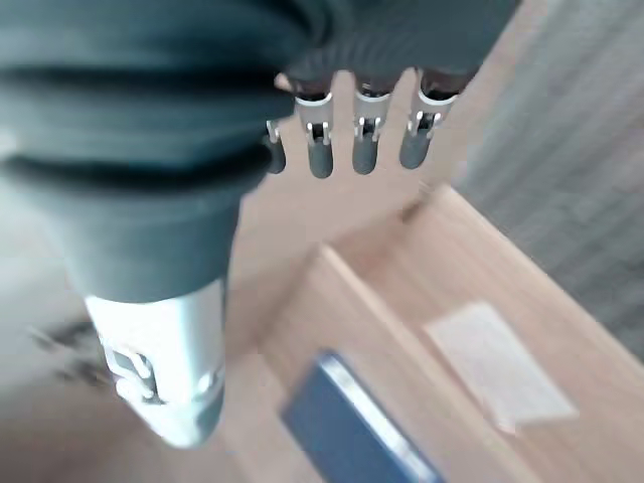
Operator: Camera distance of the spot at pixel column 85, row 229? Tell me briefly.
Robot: Somewhere near 3.0 inches.
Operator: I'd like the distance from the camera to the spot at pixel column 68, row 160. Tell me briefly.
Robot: 2.6 inches or so.
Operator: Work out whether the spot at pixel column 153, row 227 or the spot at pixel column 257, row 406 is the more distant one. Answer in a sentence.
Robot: The spot at pixel column 257, row 406 sits farther back.
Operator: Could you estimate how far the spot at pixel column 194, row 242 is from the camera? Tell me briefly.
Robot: Somewhere near 3.4 inches.
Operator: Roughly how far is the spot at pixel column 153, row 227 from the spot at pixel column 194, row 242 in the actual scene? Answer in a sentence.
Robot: That's roughly 0.5 inches.
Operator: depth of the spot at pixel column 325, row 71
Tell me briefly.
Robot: Around 3.1 inches.
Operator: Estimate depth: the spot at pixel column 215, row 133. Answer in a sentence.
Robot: That's 2.7 inches.
